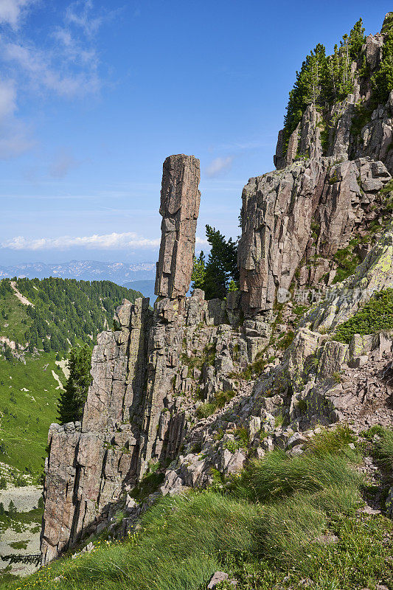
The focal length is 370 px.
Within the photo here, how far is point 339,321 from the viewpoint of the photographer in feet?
59.7

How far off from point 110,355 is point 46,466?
1313cm

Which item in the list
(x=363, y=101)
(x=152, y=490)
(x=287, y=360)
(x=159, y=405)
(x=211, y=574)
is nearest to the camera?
(x=211, y=574)

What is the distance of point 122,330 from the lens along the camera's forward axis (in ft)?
135

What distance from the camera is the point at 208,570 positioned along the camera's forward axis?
8859 millimetres

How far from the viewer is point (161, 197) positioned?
41219mm

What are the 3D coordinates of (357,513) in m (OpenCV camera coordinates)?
(3.91, 5.32, 8.94)

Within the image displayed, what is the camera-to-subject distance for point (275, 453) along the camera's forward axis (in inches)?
505

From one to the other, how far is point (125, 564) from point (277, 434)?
7.30m

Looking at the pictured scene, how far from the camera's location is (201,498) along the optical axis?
41.8ft

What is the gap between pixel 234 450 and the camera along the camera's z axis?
1678 centimetres

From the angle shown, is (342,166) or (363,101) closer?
(342,166)

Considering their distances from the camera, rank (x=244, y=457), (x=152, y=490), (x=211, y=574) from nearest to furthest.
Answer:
(x=211, y=574), (x=244, y=457), (x=152, y=490)

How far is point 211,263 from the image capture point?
46594 mm

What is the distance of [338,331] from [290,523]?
1002cm

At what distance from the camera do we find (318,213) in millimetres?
38656

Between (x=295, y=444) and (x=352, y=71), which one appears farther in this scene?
(x=352, y=71)

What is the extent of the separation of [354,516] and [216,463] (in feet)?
30.9

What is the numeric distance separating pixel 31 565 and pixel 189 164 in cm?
5541

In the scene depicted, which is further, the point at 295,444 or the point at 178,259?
the point at 178,259

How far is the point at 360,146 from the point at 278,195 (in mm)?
16743

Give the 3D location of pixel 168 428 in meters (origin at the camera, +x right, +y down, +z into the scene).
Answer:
(-2.64, 12.59, 34.56)

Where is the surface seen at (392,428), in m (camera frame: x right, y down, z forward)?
(6.05, 4.11, 11.34)
